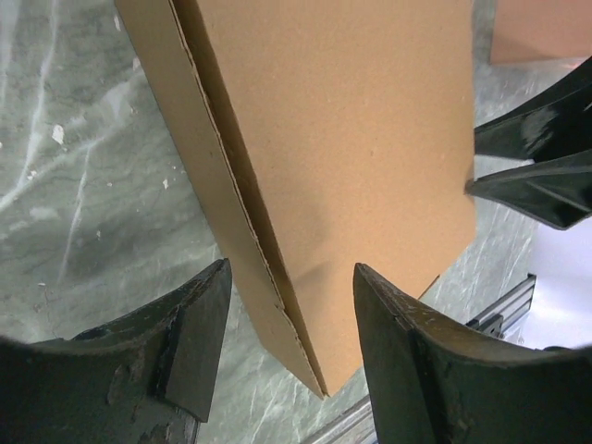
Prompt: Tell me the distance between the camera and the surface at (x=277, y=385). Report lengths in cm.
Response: roughly 26.7cm

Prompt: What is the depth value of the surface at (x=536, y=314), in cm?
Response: roughly 73.1cm

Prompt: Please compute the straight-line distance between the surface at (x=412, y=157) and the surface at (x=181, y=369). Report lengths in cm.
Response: roughly 16.6cm

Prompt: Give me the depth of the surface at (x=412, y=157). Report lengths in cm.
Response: roughly 20.4cm

